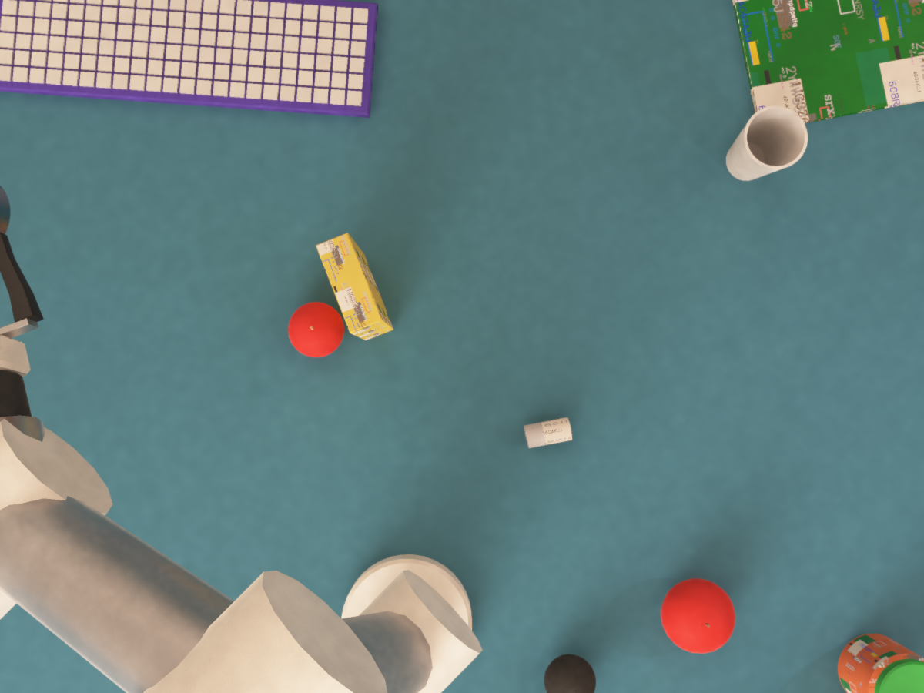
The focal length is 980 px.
camera depth of the cup near (767, 143): 1101 mm.
the battery near (548, 433) z-depth: 1086 mm.
3D distance between the ball near (570, 675) and the battery near (548, 433): 260 mm.
the point at (306, 13) to the keyboard near (194, 52) straight line: 134 mm.
the keyboard near (194, 52) z-depth: 1111 mm.
3D dist the cup near (767, 143) to the point at (596, 513): 460 mm.
point-to-point distance the point at (324, 320)–the point at (757, 115): 506 mm.
the point at (757, 115) range from camera: 1019 mm.
